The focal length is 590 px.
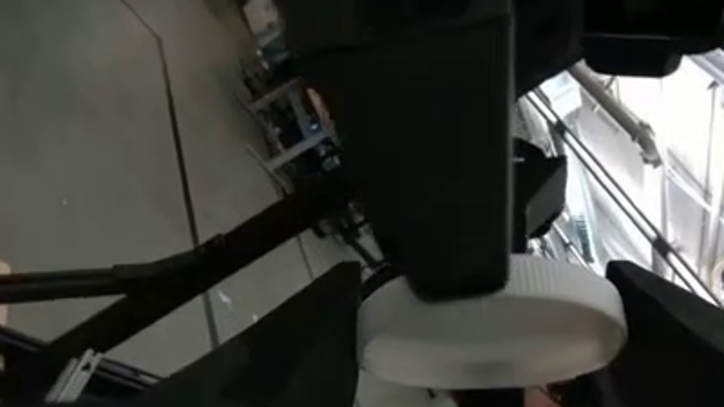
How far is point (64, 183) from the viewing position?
255.8 cm

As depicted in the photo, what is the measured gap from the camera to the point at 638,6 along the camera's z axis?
0.508 ft

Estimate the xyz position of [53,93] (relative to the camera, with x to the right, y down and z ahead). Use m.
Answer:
(-1.411, -0.513, 2.872)

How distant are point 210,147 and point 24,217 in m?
1.96

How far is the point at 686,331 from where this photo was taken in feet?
0.24

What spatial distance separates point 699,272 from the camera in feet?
13.53

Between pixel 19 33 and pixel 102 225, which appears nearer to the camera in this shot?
pixel 102 225

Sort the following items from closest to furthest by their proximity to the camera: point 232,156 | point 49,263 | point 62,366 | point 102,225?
point 62,366 < point 49,263 < point 102,225 < point 232,156

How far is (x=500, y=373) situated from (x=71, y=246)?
8.314 ft

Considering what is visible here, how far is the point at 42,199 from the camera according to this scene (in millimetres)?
2385

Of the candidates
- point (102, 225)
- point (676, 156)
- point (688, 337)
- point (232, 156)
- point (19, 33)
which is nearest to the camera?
point (688, 337)

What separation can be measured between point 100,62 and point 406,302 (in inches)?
147.84

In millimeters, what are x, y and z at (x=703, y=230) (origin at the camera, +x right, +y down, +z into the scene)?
(2440, 197, 3920)

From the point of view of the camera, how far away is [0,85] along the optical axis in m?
2.55

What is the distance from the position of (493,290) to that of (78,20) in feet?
12.95

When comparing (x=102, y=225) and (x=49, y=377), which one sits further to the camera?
(x=102, y=225)

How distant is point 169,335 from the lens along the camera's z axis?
2.52 m

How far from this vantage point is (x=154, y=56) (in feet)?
14.00

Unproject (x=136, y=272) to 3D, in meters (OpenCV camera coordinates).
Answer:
(-0.220, 0.068, 0.613)

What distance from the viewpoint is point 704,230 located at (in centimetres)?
389.5

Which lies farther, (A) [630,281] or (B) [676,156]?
(B) [676,156]

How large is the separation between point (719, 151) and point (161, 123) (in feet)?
11.34
